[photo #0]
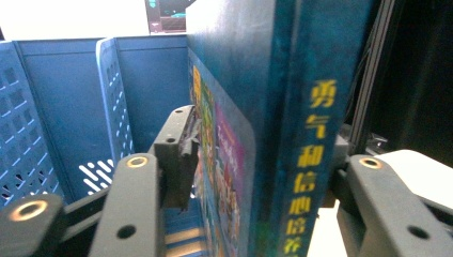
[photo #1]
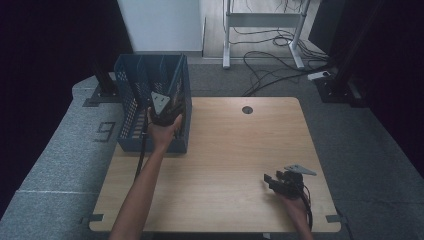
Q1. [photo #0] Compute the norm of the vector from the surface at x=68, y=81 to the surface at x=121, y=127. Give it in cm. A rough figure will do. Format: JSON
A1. {"value_cm": 8}

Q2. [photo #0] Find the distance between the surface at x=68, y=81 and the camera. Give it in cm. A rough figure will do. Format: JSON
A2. {"value_cm": 23}

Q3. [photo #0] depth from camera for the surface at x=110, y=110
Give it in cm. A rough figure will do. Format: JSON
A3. {"value_cm": 18}

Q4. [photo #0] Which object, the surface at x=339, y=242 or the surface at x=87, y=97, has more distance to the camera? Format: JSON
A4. {"value": "surface at x=339, y=242"}

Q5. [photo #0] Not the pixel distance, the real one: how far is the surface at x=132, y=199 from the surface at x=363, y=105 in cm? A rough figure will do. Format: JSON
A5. {"value_cm": 158}

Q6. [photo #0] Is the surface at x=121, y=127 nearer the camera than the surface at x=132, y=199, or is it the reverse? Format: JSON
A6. {"value": "surface at x=132, y=199"}

